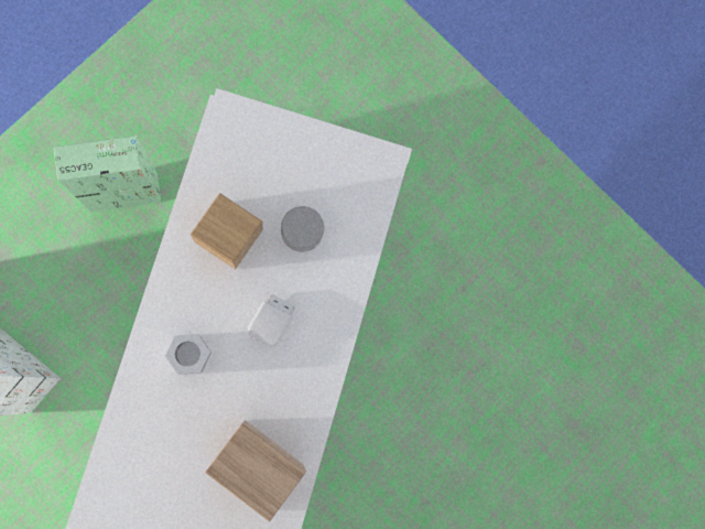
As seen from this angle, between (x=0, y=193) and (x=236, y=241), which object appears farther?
(x=0, y=193)

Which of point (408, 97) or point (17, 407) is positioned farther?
point (408, 97)

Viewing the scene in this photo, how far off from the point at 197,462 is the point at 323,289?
179 mm

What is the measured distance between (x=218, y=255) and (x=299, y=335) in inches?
3.86

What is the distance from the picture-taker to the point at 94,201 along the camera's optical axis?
3.344ft

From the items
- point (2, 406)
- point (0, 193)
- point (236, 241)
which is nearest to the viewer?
point (236, 241)

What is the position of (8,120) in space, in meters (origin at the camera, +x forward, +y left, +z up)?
(1.990, 0.800, 0.334)

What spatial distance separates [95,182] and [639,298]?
695 mm

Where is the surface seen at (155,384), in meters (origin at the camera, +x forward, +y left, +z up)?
(0.720, 0.165, -0.100)

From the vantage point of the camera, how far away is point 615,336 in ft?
3.642

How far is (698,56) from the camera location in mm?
2165

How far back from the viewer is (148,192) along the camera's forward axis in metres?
1.021

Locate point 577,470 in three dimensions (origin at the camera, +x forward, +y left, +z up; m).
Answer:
(1.082, -0.284, -0.259)

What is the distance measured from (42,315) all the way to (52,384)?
0.087m

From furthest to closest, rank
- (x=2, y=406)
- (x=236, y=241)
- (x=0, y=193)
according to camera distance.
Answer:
(x=0, y=193)
(x=2, y=406)
(x=236, y=241)

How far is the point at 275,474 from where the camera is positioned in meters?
0.653

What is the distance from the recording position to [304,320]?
2.422ft

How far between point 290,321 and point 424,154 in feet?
1.518

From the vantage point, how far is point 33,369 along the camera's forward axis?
962 millimetres

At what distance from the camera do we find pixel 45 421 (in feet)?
3.391

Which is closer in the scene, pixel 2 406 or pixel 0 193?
pixel 2 406

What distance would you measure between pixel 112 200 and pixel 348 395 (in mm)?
373

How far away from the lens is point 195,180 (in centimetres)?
74.7
